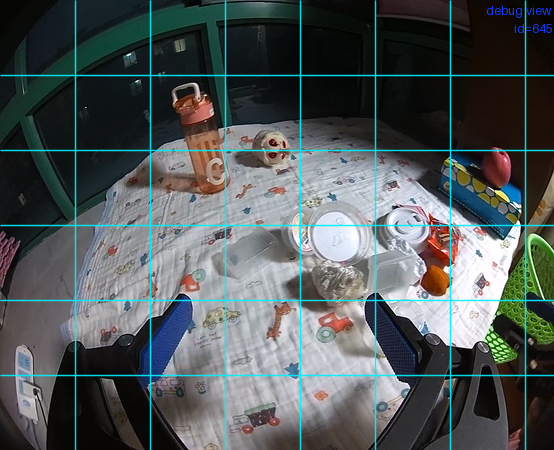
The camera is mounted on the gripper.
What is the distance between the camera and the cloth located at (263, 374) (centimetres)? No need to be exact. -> ~20 cm
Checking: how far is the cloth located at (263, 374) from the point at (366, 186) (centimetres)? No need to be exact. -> ~40 cm
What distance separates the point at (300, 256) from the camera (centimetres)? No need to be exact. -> ~31 cm
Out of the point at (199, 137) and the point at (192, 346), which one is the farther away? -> The point at (199, 137)
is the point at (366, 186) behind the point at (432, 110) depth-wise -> No
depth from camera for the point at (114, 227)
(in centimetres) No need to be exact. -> ~40 cm
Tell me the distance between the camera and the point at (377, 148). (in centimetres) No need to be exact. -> ~56 cm
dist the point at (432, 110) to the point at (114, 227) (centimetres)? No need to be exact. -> ~105 cm
